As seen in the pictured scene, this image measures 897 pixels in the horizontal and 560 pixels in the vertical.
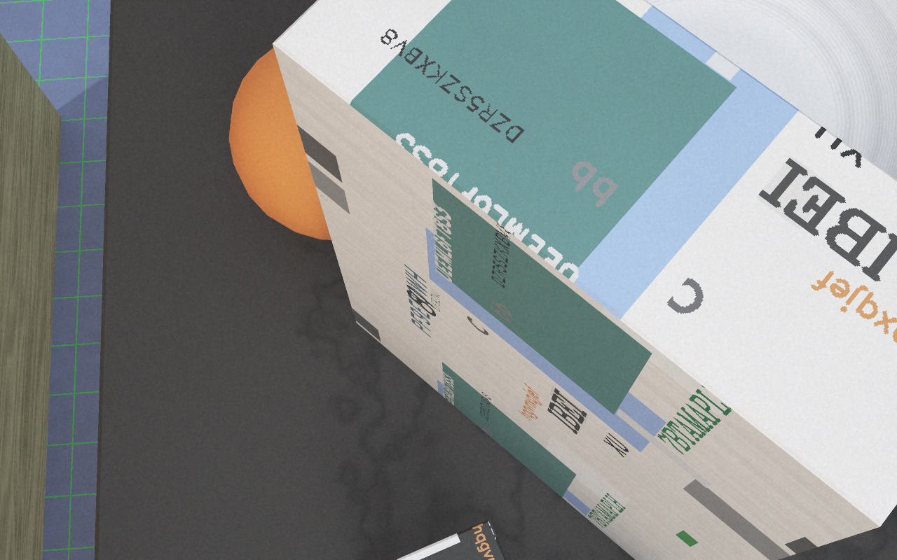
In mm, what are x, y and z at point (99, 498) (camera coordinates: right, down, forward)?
(-124, 78, 408)

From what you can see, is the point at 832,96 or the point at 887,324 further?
the point at 832,96

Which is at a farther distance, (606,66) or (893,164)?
(893,164)

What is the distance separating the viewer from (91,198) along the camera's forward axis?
4.639 feet

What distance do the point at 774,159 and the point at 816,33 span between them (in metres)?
0.26

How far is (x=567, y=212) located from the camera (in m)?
0.22

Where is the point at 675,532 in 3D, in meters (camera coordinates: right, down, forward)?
(0.064, 0.071, 0.321)

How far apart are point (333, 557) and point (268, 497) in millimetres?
32

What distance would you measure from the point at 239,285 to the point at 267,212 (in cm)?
4.1

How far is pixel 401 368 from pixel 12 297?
937 mm

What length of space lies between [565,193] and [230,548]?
0.766 feet

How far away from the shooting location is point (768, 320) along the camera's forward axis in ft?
0.70

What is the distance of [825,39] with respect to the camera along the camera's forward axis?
1.496 feet

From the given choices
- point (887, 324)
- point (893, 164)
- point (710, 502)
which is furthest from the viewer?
point (893, 164)

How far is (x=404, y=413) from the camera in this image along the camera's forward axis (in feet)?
1.37

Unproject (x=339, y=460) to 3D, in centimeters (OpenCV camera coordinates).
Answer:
(-3.9, 6.5, 41.2)

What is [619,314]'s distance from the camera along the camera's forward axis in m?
0.21

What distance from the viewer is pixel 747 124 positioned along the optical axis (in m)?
0.23

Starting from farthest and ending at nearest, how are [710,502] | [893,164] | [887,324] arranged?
[893,164] > [710,502] > [887,324]

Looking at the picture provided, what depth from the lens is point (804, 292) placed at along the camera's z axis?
0.707 feet

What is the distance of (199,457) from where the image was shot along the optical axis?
413 mm

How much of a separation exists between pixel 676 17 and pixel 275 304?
19.8 centimetres
